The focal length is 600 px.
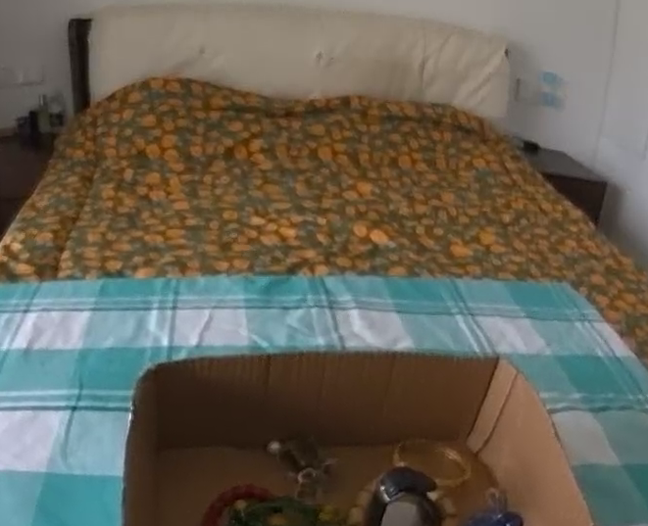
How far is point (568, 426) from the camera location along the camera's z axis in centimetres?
55.5

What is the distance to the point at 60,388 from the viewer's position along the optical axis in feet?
1.681

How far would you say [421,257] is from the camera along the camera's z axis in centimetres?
151.3

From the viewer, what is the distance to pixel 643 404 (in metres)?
0.605

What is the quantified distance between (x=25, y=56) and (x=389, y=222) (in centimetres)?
160.5

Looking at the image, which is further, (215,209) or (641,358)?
(215,209)

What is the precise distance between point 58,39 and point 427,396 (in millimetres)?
2254

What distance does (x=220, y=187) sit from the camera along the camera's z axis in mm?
1784

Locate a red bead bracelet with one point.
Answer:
(228, 523)

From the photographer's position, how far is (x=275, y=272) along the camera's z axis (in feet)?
4.460

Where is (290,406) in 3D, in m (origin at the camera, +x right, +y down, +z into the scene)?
(-0.025, 0.110, 0.458)

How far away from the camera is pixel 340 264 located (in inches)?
56.10

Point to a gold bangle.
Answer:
(436, 461)

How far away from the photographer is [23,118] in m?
2.246

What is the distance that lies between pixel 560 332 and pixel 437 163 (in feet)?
4.909

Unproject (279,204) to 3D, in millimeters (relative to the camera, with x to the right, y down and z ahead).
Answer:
(-121, -167, 1718)

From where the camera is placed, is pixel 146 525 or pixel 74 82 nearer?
pixel 146 525

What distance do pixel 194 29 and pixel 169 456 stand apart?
1997mm

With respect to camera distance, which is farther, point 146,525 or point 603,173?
point 603,173
